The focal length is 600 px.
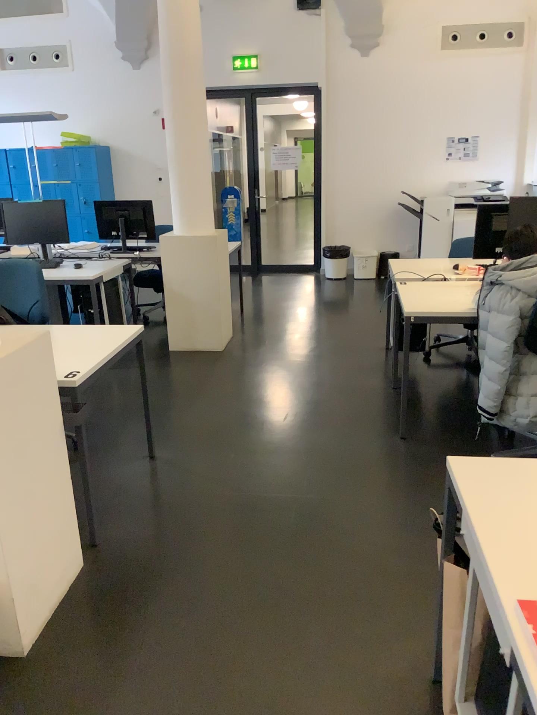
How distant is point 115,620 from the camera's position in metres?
2.03

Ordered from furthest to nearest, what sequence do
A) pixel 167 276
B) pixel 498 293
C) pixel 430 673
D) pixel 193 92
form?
pixel 167 276 → pixel 193 92 → pixel 498 293 → pixel 430 673

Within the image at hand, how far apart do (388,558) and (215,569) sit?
0.67 metres

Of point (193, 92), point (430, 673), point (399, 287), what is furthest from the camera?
point (193, 92)

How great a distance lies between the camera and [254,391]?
405cm

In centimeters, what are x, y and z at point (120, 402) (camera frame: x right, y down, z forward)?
(-97, 35, 392)

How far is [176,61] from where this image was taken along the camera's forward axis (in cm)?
440

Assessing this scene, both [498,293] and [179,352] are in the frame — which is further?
[179,352]

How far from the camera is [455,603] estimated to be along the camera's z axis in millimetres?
1525

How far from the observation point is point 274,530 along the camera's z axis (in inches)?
98.7

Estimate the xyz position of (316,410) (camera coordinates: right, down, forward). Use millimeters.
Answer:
(305, 382, 3727)

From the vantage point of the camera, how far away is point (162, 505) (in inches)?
106

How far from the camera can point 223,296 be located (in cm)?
493

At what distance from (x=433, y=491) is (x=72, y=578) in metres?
1.63

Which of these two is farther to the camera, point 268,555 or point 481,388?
point 481,388

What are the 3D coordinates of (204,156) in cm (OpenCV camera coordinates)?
(-50, -152, 468)

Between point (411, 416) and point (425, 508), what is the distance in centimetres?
71

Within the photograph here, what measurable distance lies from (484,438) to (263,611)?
1719 millimetres

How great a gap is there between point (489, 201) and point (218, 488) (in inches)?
100

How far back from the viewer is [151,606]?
2.09 metres

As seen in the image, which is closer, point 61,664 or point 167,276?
point 61,664

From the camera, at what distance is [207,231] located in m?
4.78

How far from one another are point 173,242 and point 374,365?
1879 mm
